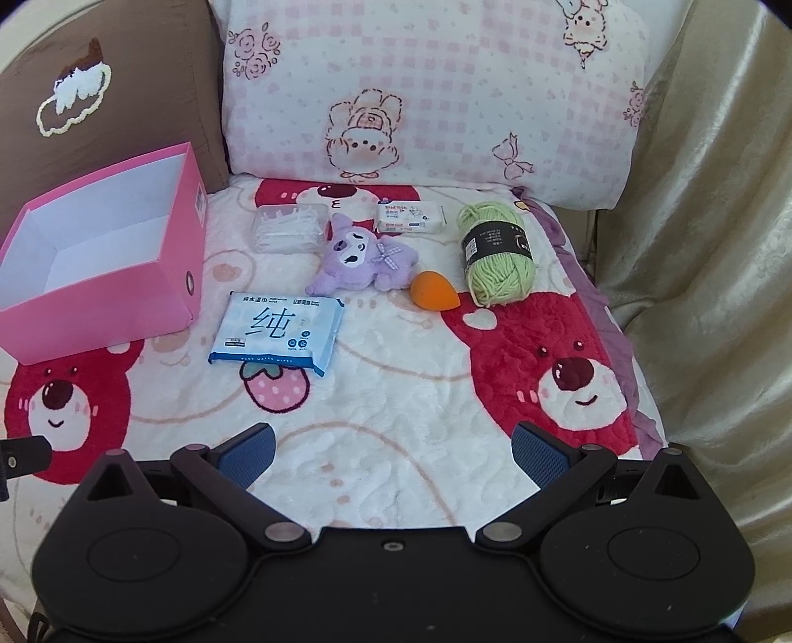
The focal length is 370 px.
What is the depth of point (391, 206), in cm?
44.6
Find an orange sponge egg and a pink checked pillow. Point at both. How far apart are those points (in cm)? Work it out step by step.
Orange sponge egg: pixel (433, 292), depth ≈ 37.6 cm
Pink checked pillow: pixel (426, 99), depth ≈ 40.3 cm
Difference in the image plane ≈ 26.4 cm
Depth difference = 40.3 − 37.6 = 2.7 cm
Straight-line distance = √(difference in the image plane² + depth difference²) = √(26.4² + 2.7²) = 26.5 cm
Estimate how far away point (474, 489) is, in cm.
29.0
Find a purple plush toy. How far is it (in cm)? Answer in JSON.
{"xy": [364, 260], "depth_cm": 37.7}
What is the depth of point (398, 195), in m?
0.48
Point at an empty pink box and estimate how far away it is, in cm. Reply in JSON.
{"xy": [107, 317], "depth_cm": 29.1}
